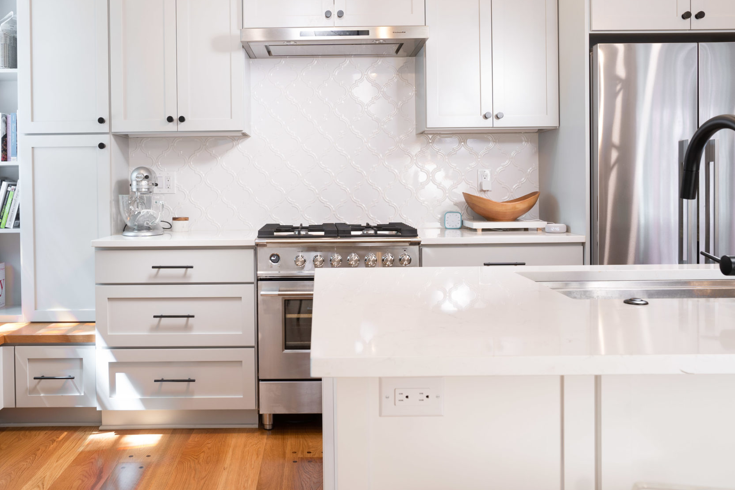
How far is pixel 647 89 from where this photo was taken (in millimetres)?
2713

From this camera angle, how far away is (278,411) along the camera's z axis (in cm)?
290

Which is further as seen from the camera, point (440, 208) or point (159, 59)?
point (440, 208)

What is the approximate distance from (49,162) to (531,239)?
2482 millimetres

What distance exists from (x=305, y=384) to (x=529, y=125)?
1761mm

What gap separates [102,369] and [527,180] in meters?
2.51

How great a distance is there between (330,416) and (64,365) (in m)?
2.30

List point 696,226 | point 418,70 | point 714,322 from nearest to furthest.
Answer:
point 714,322 < point 696,226 < point 418,70

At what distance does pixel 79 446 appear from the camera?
2692mm

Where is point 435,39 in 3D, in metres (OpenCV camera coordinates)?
(0.35, -1.08, 3.02)

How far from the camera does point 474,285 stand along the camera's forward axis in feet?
4.79

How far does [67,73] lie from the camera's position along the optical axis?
113 inches

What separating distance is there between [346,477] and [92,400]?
233 cm

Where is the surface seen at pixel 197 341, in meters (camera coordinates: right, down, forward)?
(-0.84, 0.47, 2.85)

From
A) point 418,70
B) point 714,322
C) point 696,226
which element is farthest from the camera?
point 418,70

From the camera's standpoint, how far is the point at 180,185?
10.8ft

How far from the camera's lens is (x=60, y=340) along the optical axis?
2.80 meters

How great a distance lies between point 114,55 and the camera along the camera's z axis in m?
2.87

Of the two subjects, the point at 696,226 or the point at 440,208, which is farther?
the point at 440,208

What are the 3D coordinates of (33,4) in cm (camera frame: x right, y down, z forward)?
(-174, -125, 282)

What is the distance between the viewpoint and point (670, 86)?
270cm

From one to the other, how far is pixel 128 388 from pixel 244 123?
1456 mm
